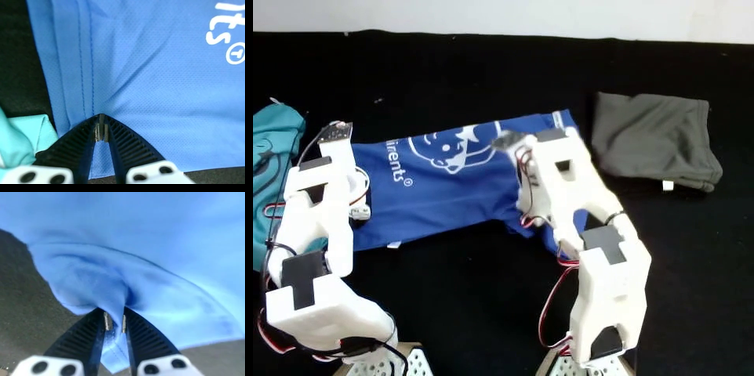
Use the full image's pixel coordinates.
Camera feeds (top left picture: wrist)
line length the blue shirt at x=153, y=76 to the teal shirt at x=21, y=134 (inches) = 4.4
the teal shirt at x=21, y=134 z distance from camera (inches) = 5.3
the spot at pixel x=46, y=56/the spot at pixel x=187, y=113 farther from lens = spot at pixel x=187, y=113
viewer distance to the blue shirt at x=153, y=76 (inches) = 5.2
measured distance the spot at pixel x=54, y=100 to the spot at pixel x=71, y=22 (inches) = 2.3
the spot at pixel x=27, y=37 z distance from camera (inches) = 4.7
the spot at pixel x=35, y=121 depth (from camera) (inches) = 5.3
